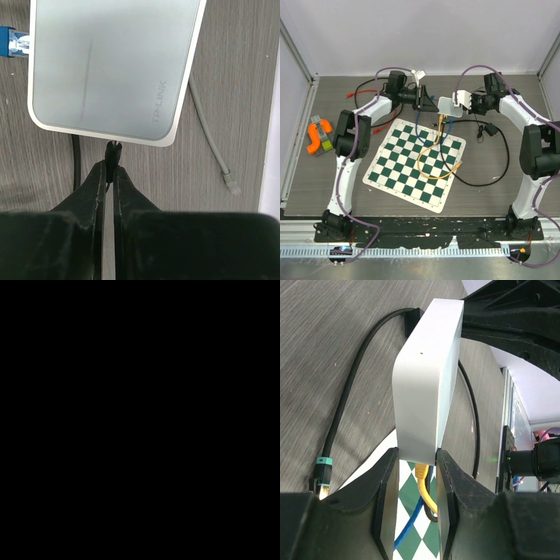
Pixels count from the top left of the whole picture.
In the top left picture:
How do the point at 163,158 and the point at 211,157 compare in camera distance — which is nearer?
the point at 163,158

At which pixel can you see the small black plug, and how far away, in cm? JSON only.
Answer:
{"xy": [114, 150], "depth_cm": 13.5}

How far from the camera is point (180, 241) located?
0.033 metres

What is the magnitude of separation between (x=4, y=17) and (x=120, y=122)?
0.135 metres

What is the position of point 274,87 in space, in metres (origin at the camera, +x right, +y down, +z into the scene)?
(0.183, -0.072, 0.364)

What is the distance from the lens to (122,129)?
118 millimetres

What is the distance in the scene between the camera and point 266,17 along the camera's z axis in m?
0.320

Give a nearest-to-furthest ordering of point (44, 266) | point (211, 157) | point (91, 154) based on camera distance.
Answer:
point (44, 266) → point (91, 154) → point (211, 157)

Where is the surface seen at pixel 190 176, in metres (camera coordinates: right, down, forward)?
(0.061, 0.045, 0.318)

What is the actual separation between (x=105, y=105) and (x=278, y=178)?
1.232 feet

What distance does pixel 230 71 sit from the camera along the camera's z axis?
309 millimetres

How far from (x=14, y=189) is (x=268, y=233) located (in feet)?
0.711

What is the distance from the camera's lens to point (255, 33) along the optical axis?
0.316m

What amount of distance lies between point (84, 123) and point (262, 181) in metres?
0.366

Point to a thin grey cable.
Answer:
(210, 134)

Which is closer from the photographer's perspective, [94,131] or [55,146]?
[94,131]

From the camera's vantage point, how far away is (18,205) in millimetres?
214

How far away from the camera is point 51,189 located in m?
0.226

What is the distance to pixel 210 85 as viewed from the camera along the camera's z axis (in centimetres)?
29.8
